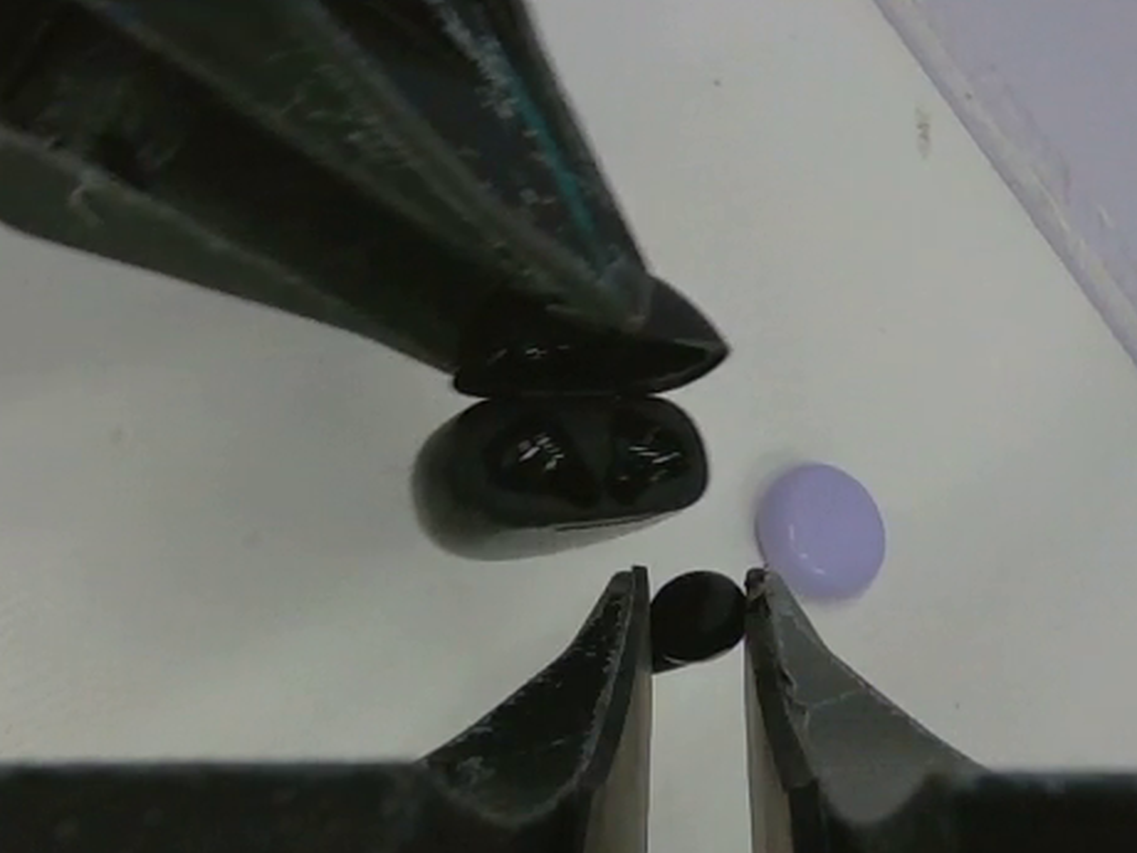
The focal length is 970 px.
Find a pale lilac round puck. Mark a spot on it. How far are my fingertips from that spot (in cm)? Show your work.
Where the fingertips would meet: pixel (702, 589), depth ≈ 14.9 cm
Pale lilac round puck: pixel (821, 527), depth ≈ 33.1 cm
Forward = object depth − fingertip depth = 33.1 − 14.9 = 18.2 cm
Right of the fingertips ≈ 3.9 cm
Down from the fingertips ≈ -0.1 cm
Total distance = √(forward² + right² + down²) = √(18.2² + 3.9² + (-0.1)²) = 18.6 cm
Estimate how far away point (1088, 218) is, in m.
0.494
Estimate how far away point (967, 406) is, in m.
0.425
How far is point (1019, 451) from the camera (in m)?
0.434
